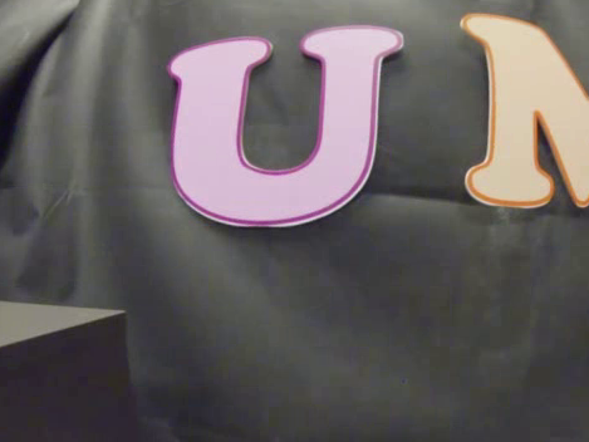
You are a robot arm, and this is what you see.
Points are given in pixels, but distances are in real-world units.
How far off is point 464,167 from point 572,65?
24.6 cm
I need to know which of point 464,167 and point 82,80 is farther from the camera.
Point 82,80
Could you estimate how far point 438,118 is from the camera?
44.9 cm
How far off is point 572,65 from whoever took this picture?
42.5 cm
Now find how far point 82,80 is from point 438,118.
51.6 cm
